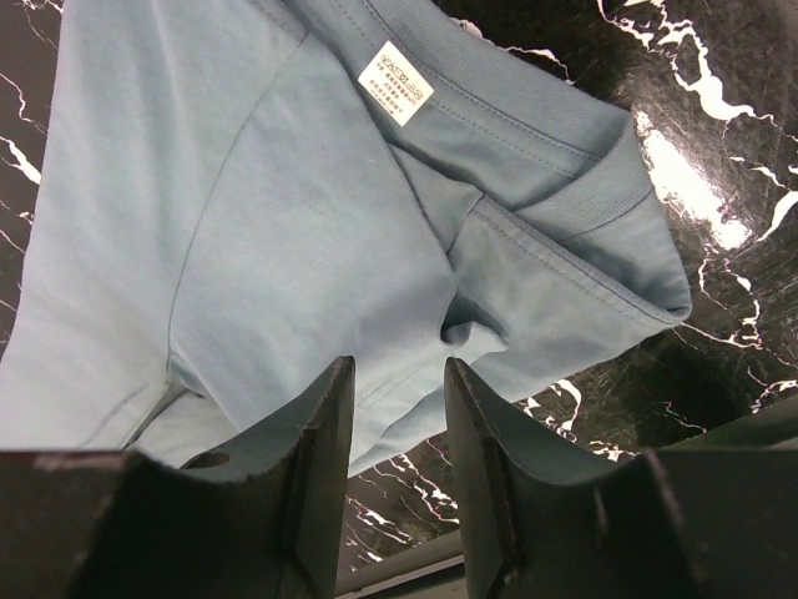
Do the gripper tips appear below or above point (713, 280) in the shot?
The gripper tips appear below point (713, 280) in the shot.

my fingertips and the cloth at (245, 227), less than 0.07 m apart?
No.

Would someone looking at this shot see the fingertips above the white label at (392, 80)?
No.

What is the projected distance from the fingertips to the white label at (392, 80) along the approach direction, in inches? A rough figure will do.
Around 4 in forward.

